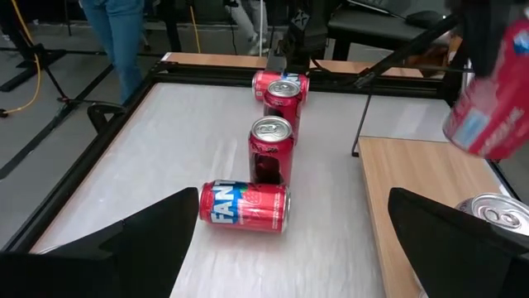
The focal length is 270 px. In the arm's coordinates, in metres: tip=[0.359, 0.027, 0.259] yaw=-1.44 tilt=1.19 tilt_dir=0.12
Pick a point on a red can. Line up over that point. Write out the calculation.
Red can: pixel (494, 93)
Going straight down, the gripper lands: below the picture
Error right in the picture ≈ 0.180 m
Error up in the picture ≈ 0.127 m
Picture right, in the arm's axes = (cos(yaw), sin(yaw)) = (cos(-1.44), sin(-1.44)) = (0.130, -0.991)
Picture up, in the arm's axes = (-sin(yaw), cos(yaw)) = (0.991, 0.130)
Move = error right * picture right + error up * picture up = 0.180 * (0.130, -0.991) + 0.127 * (0.991, 0.130) = (0.149, -0.162) m
Target = tip + move = (0.359, 0.027) + (0.149, -0.162) = (0.508, -0.135) m
Length of the move = sqrt(0.149^2 + (-0.162)^2) = 0.220 m
Already lined up (within 0.02 m)? 0.220 >= 0.02, so no
